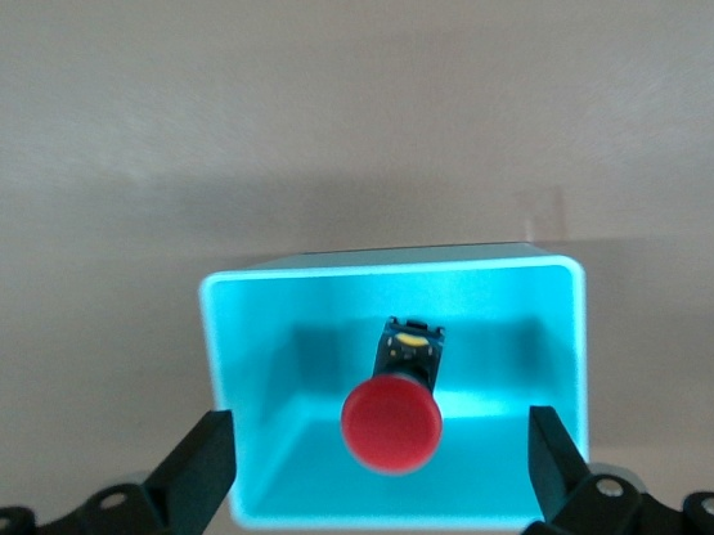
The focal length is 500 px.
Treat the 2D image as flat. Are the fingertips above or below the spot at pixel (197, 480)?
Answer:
Above.
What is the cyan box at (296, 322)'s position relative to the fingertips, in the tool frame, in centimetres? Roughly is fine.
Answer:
Left by 5 cm; up by 1 cm; forward by 10 cm.
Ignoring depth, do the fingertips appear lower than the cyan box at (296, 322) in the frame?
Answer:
Yes.
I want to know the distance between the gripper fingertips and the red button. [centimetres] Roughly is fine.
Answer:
2 cm.
